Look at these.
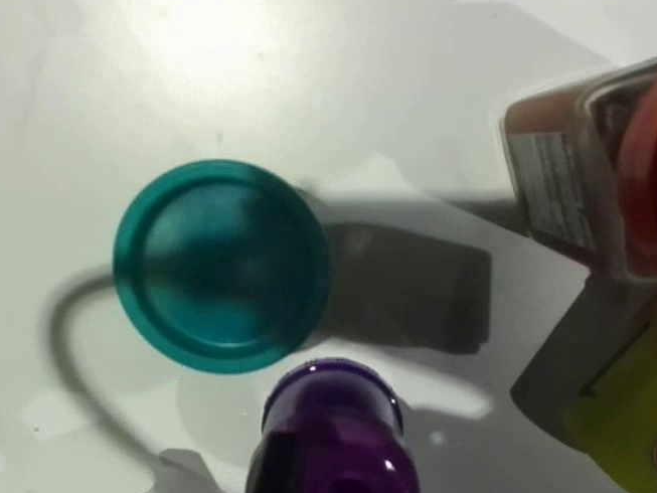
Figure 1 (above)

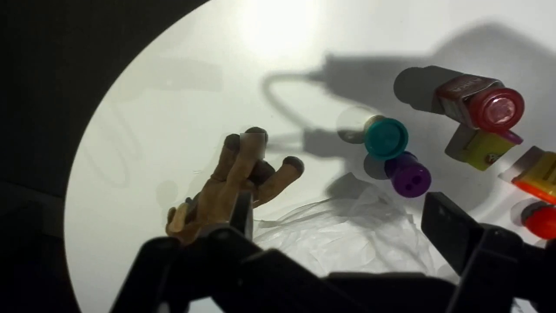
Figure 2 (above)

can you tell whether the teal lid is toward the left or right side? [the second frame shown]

Right.

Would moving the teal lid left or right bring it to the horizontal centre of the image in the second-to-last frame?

Right.

